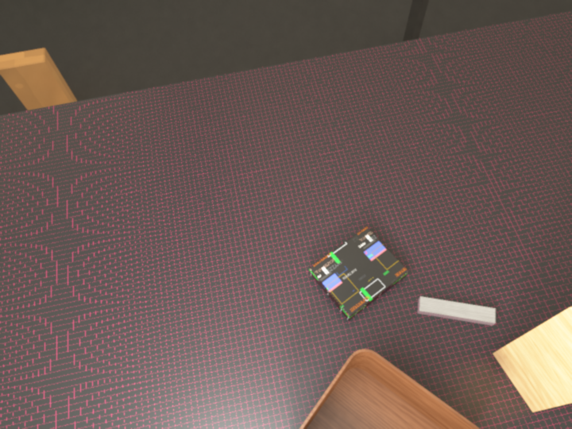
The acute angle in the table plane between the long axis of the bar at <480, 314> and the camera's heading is 77°.
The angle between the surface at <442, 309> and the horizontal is 1°.
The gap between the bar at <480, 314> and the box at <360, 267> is 3.8 centimetres.
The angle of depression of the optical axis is 62°.
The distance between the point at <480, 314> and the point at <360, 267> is 18.4 centimetres.
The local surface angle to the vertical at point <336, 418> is 90°.
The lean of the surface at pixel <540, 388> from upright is 0°.
